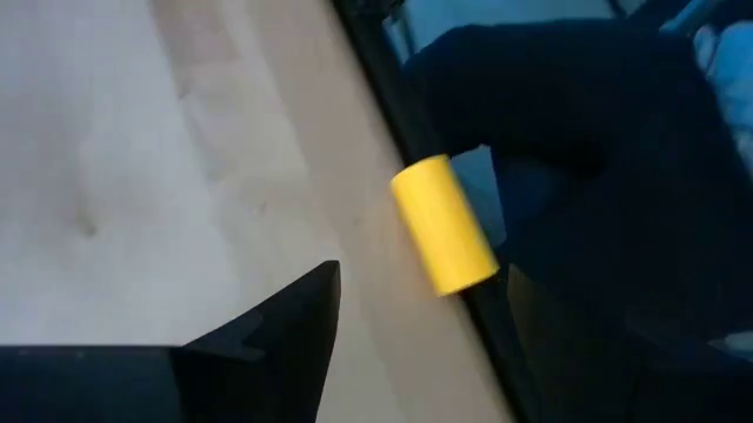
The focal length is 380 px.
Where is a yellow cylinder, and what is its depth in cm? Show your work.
Location: (459, 259)
Edge pixels: (414, 165), (470, 285)
Size in the image = sqrt((470 - 414)^2 + (285 - 165)^2) = 132 px
True size ≈ 6.2 cm
Depth = focal length * true size / size in the image = 380 * 6.2 / 132 = 17.8 cm
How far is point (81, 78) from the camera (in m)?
0.175
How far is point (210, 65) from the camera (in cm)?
19.5
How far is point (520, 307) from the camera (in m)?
0.095
